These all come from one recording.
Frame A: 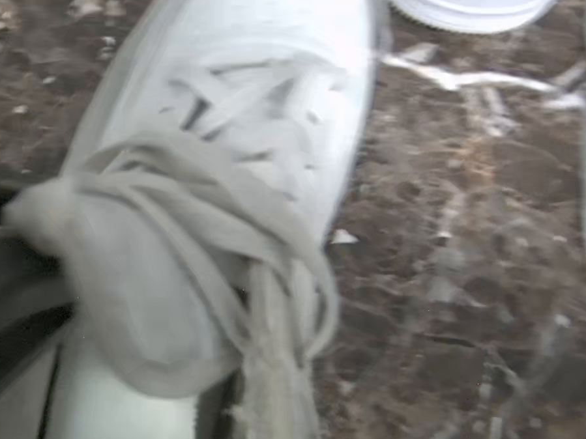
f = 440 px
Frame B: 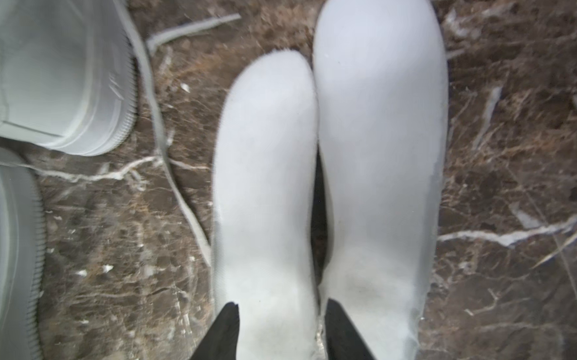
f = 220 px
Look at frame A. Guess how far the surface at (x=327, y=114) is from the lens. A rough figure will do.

138 mm

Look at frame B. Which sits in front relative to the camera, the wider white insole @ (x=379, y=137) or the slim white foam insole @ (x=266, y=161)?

the wider white insole

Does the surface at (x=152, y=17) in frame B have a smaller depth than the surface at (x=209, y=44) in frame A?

no

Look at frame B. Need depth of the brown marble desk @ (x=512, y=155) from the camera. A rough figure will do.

152 mm

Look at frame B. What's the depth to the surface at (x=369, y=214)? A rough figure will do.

133 mm

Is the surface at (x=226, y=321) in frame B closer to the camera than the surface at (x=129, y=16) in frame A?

yes

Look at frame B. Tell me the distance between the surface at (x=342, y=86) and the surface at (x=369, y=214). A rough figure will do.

79 mm

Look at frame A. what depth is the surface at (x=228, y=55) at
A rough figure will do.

142 mm

